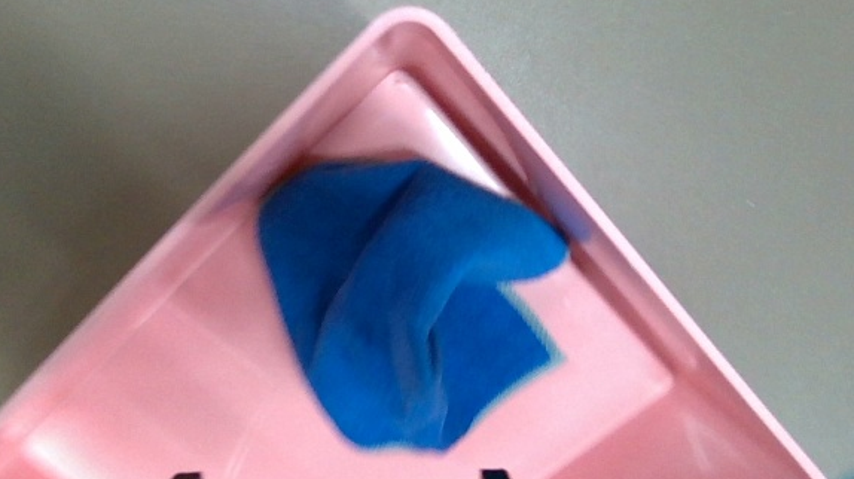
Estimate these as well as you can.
Question: Does the pink bin at pixel [640, 449] need moving right or left to be centred horizontally in the frame?
1) left 2) right
Answer: 1

Question: The blue cloth at pixel [393, 259] doesn't move. Which way, right or left, does the pink bin at pixel [640, 449] need to travel in the image to reach it?
1) right 2) left
Answer: 2

Question: is the blue cloth at pixel [393, 259] more than 0.3 m across
1) No 2) Yes
Answer: 1

Question: Should the blue cloth at pixel [393, 259] go down or up in the frame in order to reach the pink bin at pixel [640, 449]?
1) up 2) down
Answer: 2

